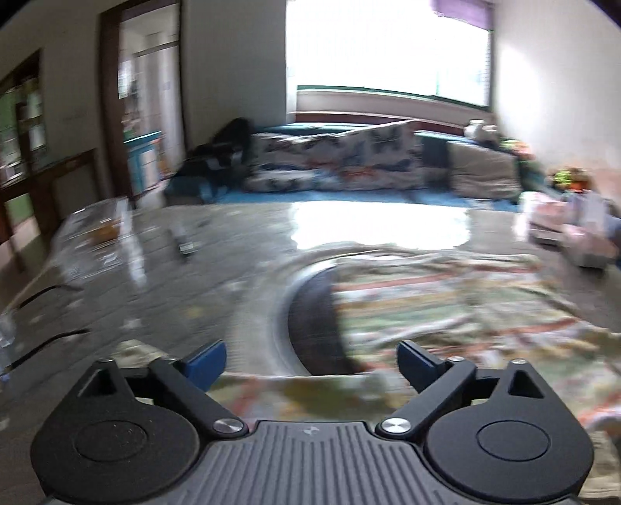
Between the surface at <390, 118> and the surface at <85, 154>, how far is it, in meters? -> Measured point to point, the surface at <85, 154> and the surface at <390, 118> are 2.63m apart.
Does the surface at <184, 194> sit beyond the 1.7m mark from the camera? True or false? -> false
Need the camera-distance difference: the surface at <219, 86> minus the surface at <330, 441>. Report lengths in meters. -> The surface at <219, 86> is farther from the camera than the surface at <330, 441> by 1.62m.
What distance separates the surface at <184, 194> from the surface at <94, 201>, in meters? -> The surface at <184, 194> and the surface at <94, 201> sit about 1.62m from each other.
Depth reading at the surface at <139, 164>, in meters? -> From where the picture was taken, the surface at <139, 164> is about 2.68m away.
Say the depth of the surface at <94, 201>. Report lengths in meters. -> The camera is separated from the surface at <94, 201> by 2.05m.
Depth reading at the surface at <85, 154>, in meters? -> Seen from the camera, the surface at <85, 154> lies at a depth of 1.73m.
